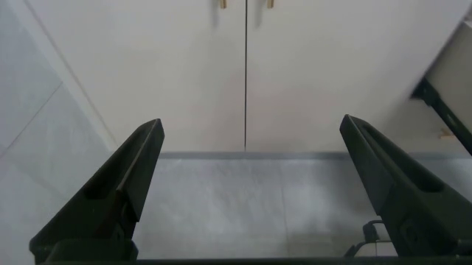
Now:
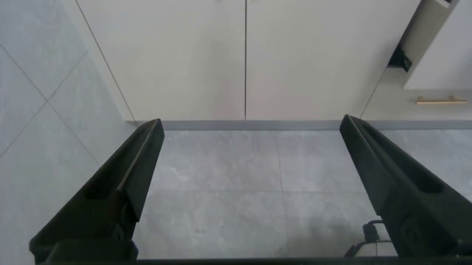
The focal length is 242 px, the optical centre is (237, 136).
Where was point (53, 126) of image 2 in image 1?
[12, 183]
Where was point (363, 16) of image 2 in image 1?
[386, 47]
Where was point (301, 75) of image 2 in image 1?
[309, 108]
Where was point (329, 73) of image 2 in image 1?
[341, 107]
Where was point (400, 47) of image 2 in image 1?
[426, 78]
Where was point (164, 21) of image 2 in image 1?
[149, 52]
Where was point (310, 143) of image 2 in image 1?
[317, 175]
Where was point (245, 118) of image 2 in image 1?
[244, 150]
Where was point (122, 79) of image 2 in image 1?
[103, 111]
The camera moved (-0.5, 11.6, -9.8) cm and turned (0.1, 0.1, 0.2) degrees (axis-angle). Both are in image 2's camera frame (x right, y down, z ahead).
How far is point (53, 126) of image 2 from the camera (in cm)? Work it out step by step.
Same point in image 1: (12, 183)
Lens distortion: too large to triangulate
Depth ≈ 55.1 cm
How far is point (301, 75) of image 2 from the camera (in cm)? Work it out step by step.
Same point in image 1: (309, 108)
Lens distortion: small
With the camera's turn undone = (309, 108) rotated by (-0.1, -0.1, -0.2) degrees = (308, 108)
Parallax in y = 108 − 75 = 33 px
Pixels from centre = 108 − 136 = -28 px
Depth = (focal length × move down − pixels from centre × move ahead) ÷ parallax = (242 × 11.6 − (-28) × (-9.8)) ÷ 33 = (2807.2 − 274.4) ÷ 33 = 2532.8 ÷ 33 = 76.8 cm
